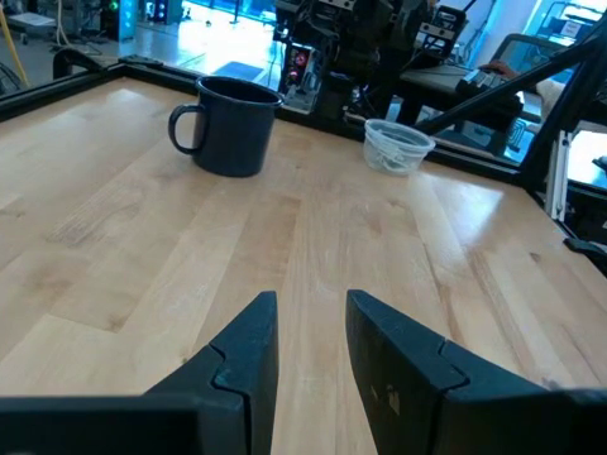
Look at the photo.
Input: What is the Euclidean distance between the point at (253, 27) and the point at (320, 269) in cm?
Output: 500.0
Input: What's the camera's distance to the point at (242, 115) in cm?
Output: 43.5
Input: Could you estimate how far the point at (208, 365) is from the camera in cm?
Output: 6.5
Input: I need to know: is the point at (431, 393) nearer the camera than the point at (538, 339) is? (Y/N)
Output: Y
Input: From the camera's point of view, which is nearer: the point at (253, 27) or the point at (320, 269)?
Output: point at (320, 269)
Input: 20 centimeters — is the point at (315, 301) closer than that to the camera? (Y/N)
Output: N
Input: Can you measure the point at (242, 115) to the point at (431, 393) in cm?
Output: 40.8
